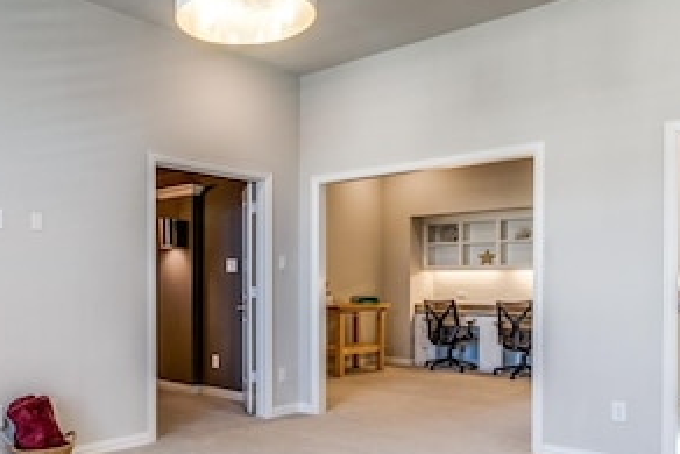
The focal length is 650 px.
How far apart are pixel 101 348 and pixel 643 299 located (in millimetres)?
3335

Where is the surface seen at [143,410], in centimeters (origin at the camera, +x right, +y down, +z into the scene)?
(-137, 128, 427)

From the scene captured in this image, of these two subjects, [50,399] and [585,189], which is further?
[585,189]

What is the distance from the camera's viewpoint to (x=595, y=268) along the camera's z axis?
4.56 metres

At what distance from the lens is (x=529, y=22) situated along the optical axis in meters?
4.93

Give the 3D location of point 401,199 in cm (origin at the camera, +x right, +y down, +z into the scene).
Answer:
(76, -35, 980)

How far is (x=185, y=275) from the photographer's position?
658 cm

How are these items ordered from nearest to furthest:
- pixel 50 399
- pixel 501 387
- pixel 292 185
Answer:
1. pixel 50 399
2. pixel 292 185
3. pixel 501 387

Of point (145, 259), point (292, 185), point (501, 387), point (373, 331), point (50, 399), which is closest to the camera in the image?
point (50, 399)

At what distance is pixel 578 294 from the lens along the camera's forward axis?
4.60 metres

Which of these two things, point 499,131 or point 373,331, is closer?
point 499,131

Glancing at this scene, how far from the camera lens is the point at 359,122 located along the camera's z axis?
18.4 feet

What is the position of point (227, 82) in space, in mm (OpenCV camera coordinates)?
(-925, -1119, 5206)

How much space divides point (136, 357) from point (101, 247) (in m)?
0.81

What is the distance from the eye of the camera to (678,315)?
14.1 feet

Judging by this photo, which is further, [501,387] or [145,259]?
[501,387]

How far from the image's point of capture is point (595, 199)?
15.1 feet

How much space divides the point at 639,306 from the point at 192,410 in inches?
134

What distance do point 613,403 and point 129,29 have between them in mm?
3926

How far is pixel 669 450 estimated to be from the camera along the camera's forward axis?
419 cm

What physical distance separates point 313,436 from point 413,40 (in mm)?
3051

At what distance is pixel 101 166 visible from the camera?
4113 mm

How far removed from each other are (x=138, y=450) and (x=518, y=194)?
21.1 ft
